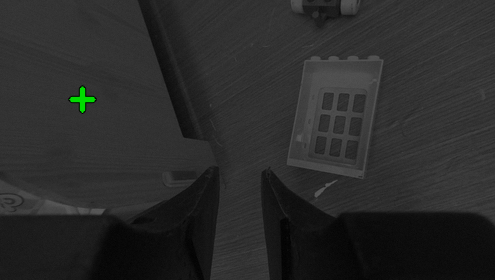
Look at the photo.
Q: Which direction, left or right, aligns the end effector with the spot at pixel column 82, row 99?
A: left
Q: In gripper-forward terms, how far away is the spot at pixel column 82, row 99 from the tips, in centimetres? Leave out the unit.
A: 6.3
